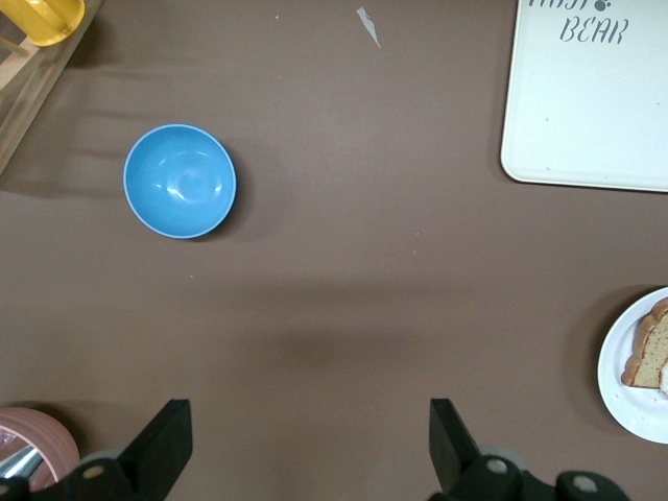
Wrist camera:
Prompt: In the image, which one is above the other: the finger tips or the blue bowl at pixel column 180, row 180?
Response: the blue bowl at pixel column 180, row 180

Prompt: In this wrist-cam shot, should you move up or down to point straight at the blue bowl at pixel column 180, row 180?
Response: up

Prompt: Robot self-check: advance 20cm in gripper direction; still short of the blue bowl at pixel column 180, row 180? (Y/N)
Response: Y

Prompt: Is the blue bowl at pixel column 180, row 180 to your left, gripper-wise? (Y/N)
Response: Y

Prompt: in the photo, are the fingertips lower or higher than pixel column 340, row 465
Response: higher

